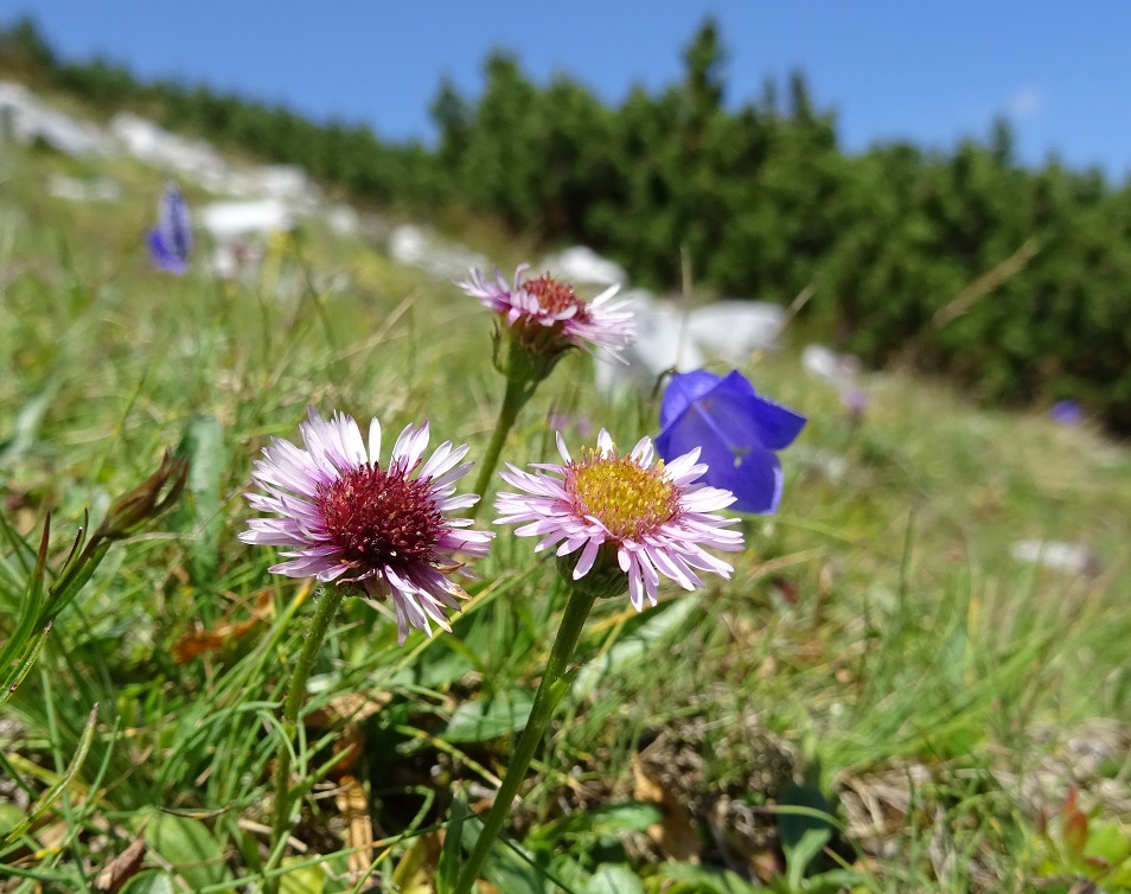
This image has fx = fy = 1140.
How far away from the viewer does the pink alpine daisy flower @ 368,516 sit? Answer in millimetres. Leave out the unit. 121
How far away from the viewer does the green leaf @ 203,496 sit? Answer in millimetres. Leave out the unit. 177
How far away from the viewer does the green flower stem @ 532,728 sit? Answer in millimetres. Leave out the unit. 126
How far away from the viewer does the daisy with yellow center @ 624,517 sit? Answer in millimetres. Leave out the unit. 125
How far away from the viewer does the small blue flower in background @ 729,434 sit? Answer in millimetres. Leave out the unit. 163
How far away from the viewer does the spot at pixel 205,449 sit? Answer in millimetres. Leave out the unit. 178
